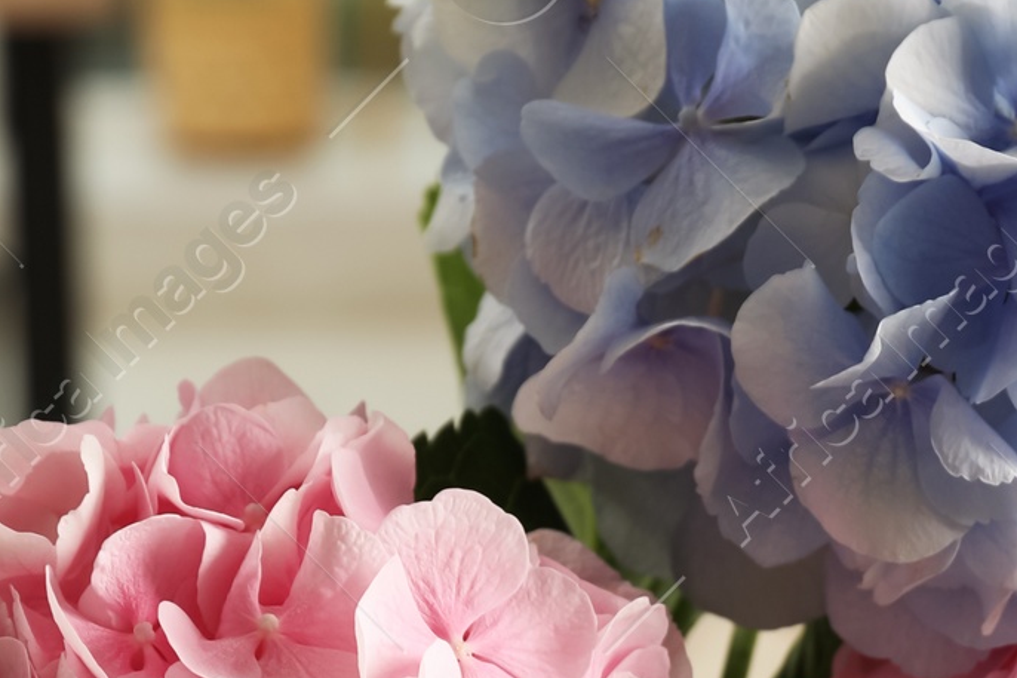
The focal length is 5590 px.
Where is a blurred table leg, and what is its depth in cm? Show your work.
Location: (42, 205)
Edges: (31, 27), (49, 414)
Span in pixels = sqrt((49 - 31)^2 + (414 - 27)^2) = 387 px
Physical span ≈ 33.2 cm
Depth = focal length * physical span / span in pixels = 5590 * 33.2 / 387 = 479.6 cm
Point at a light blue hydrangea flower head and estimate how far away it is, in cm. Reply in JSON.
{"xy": [1010, 177], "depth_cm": 87.1}
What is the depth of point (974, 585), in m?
0.887
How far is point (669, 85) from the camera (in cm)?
89.0
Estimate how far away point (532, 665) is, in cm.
86.2
